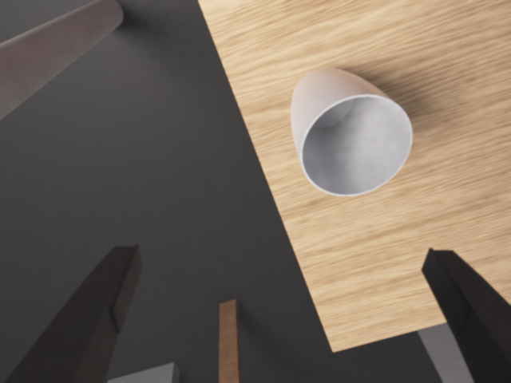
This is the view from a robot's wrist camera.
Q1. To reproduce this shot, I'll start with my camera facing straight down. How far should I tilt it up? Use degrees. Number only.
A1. 34

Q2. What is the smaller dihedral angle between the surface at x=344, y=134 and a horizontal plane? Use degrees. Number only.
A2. 80

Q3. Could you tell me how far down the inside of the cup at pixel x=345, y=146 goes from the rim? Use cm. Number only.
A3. 12

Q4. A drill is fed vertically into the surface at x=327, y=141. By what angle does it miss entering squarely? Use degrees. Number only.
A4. 80

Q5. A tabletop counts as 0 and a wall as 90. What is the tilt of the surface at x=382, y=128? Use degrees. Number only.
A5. 86

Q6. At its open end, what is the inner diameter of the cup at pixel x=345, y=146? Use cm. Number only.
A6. 9

